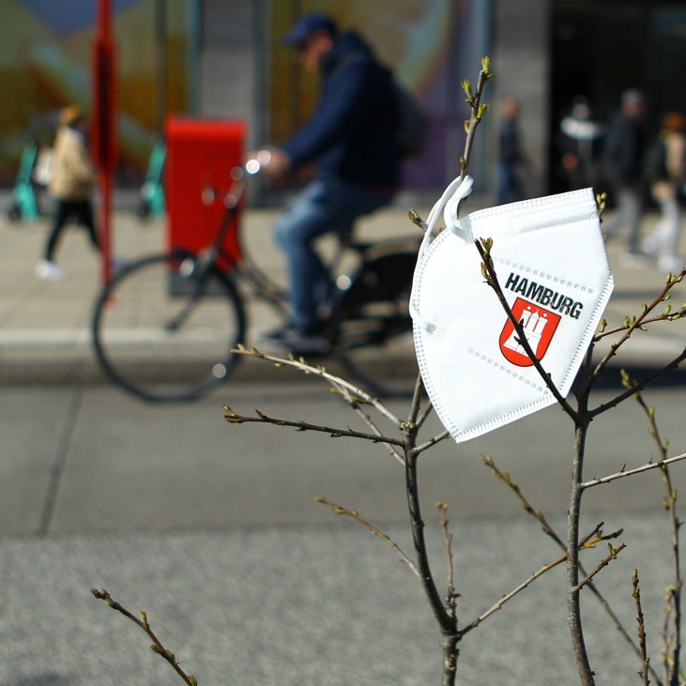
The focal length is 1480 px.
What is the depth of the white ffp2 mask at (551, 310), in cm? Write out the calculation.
Edges: (465, 176), (465, 442)
Real size ≈ 32.5 cm
Size in the image = 442 − 176 = 266 px
Distance = focal length × real size ÷ size in the image = 1480 × 32.5 ÷ 266 = 180.8 cm
